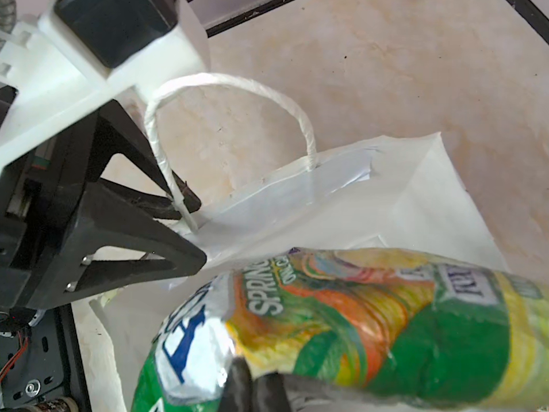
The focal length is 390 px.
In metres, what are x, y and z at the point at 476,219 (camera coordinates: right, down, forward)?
(0.099, 0.005, 0.198)

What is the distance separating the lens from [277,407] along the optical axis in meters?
0.080

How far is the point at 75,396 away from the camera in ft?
1.434

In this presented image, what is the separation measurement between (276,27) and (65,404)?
0.522 m

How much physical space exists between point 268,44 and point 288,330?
0.531 meters

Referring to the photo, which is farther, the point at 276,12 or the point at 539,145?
the point at 276,12

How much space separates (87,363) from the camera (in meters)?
0.447

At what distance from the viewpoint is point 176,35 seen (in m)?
0.115

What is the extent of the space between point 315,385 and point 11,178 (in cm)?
12.3

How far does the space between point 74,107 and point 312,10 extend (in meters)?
0.531

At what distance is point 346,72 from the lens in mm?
538

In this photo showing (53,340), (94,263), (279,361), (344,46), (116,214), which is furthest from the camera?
(344,46)

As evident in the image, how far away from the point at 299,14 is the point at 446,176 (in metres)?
0.452

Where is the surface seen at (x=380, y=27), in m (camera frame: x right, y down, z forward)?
(0.156, -0.250, 0.557)

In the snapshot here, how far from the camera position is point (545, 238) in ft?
1.522

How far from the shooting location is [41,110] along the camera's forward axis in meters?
0.129

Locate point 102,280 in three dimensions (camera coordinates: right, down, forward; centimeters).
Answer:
(-8.4, 3.2, 18.7)

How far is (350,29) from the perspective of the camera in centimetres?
55.9

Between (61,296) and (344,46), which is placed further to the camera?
(344,46)

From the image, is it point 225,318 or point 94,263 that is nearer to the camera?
point 225,318

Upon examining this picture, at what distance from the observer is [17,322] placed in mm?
434

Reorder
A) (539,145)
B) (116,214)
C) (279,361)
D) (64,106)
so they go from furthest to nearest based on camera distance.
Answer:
(539,145) → (116,214) → (64,106) → (279,361)
